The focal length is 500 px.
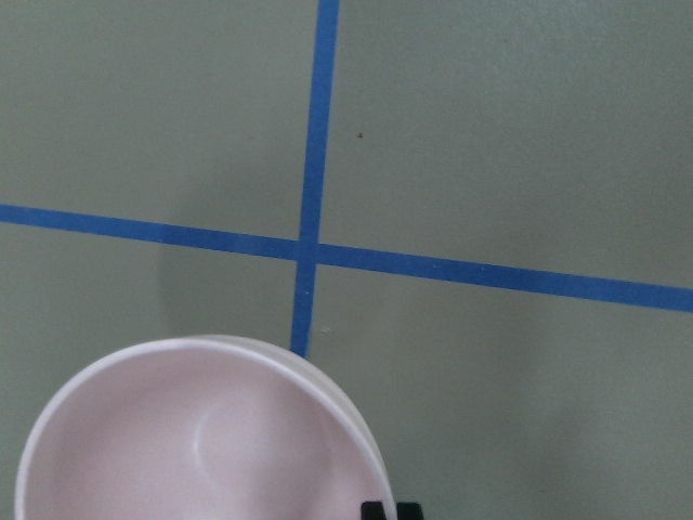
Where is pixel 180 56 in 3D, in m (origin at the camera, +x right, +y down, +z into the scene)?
(-0.083, -0.100, 0.248)

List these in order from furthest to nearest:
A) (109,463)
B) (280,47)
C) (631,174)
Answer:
1. (280,47)
2. (631,174)
3. (109,463)

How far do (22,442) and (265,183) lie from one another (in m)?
0.22

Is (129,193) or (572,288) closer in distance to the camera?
(572,288)

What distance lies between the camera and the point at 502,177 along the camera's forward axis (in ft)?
0.73

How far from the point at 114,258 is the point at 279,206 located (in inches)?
3.88

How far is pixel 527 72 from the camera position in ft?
0.71

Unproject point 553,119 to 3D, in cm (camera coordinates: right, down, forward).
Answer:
(8.9, -6.0, 21.5)

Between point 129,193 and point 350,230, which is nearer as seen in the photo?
point 350,230

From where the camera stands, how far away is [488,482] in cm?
24.0

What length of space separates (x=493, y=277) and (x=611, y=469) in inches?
4.05

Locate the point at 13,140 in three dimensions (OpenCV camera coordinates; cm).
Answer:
(-18.3, -6.5, 27.3)

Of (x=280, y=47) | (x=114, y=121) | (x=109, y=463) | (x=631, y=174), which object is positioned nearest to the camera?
(x=109, y=463)

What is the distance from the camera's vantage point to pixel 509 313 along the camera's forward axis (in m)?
0.23

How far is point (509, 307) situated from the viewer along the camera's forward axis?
0.23 m

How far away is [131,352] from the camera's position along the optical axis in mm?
179

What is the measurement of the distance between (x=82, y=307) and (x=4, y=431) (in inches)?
3.95

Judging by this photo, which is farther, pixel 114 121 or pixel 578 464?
pixel 114 121

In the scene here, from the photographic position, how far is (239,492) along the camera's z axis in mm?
208

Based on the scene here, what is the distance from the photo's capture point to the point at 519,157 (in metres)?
0.22

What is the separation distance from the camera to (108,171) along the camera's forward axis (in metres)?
0.26

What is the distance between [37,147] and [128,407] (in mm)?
166

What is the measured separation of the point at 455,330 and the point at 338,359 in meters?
0.06
